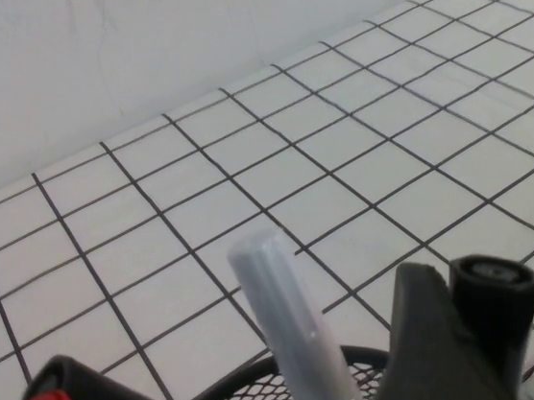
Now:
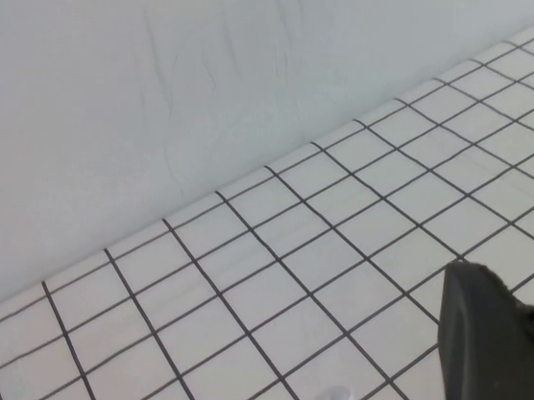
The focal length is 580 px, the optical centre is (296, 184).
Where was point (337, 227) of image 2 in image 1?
[297, 144]
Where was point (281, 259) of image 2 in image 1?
[233, 177]
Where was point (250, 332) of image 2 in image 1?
[194, 250]
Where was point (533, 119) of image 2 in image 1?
[513, 35]
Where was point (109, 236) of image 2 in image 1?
[37, 160]
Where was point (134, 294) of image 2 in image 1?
[62, 217]
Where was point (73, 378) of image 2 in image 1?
out of view
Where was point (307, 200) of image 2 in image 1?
[264, 119]
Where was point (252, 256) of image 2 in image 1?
[199, 175]
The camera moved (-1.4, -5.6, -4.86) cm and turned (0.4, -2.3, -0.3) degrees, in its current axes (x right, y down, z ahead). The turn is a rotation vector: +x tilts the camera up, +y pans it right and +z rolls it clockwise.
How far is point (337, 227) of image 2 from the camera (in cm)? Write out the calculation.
Same point in image 1: (297, 144)
Lens distortion: small
With the camera's turn undone = (297, 144) rotated by (-0.4, 2.3, 0.3) degrees = (320, 148)
Disparity in y = 148 − 227 = -79 px
Pixels from centre = 148 − 184 = -36 px
Depth = (focal length × move down − pixels from centre × move ahead) ÷ disparity = (580 × (-5.6) − (-36) × (-4.86)) ÷ (-79) = (-3248 − 174.96) ÷ (-79) = -3422.96 ÷ (-79) = 43.3 cm
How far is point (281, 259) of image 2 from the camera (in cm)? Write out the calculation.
Same point in image 1: (233, 177)
Lens distortion: small
With the camera's turn undone = (233, 177) rotated by (-0.4, 2.3, 0.3) degrees = (256, 181)
Disparity in y = 181 − 259 = -78 px
Pixels from centre = 181 − 184 = -3 px
Depth = (focal length × move down − pixels from centre × move ahead) ÷ disparity = (580 × (-5.6) − (-3) × (-4.86)) ÷ (-78) = (-3248 − 14.58) ÷ (-78) = -3262.58 ÷ (-78) = 41.8 cm
